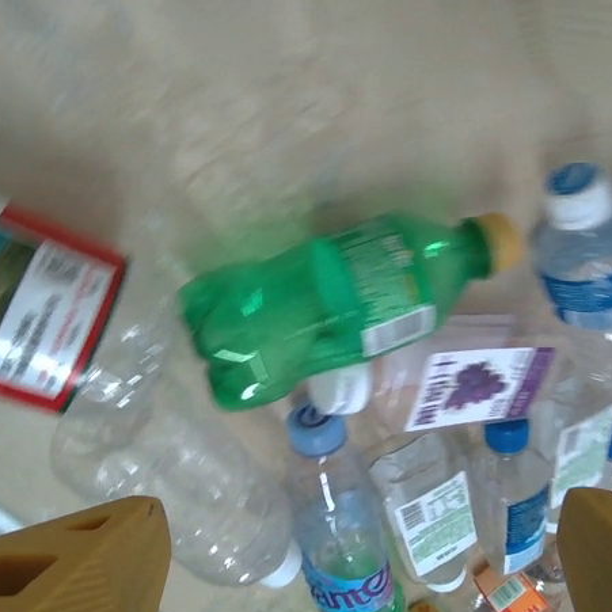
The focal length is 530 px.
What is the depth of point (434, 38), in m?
0.232
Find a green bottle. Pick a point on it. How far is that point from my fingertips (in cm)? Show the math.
Where the fingertips would meet: at (358, 515), depth ≈ 9.4 cm
Green bottle: at (334, 306), depth ≈ 21.4 cm
Ahead = object depth - fingertip depth = 21.4 - 9.4 = 12.0 cm
Right of the fingertips ≈ -0.9 cm
Down from the fingertips ≈ -4.1 cm
Total distance = √(ahead² + right² + down²) = √(12.0² + (-0.9)² + (-4.1)²) = 12.7 cm
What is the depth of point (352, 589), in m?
0.311
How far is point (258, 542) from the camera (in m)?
0.290
